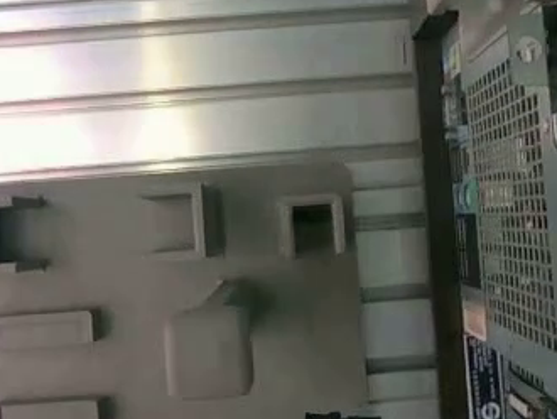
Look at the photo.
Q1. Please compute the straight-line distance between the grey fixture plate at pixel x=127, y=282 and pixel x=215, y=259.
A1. 4.9 cm

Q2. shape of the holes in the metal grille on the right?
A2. Small and roughly square

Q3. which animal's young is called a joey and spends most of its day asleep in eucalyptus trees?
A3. That's the koala.

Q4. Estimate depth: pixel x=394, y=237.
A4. 37.3 cm

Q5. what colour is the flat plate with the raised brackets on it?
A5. It's grey.

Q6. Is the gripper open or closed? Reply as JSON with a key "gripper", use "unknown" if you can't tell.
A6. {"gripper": "unknown"}

